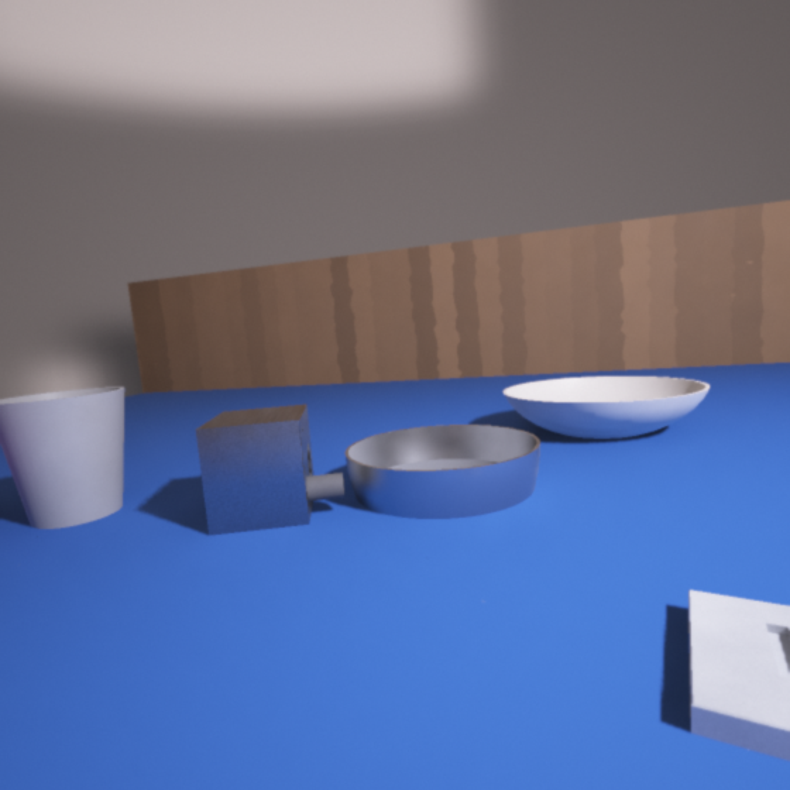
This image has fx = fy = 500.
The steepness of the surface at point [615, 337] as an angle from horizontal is 90 degrees.
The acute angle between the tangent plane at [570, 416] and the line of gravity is 39 degrees.
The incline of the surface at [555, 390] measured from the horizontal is 56 degrees.
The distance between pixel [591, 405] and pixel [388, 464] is 18.1 centimetres.
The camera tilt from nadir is 83 degrees.
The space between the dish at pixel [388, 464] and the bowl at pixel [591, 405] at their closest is 6.6 centimetres.
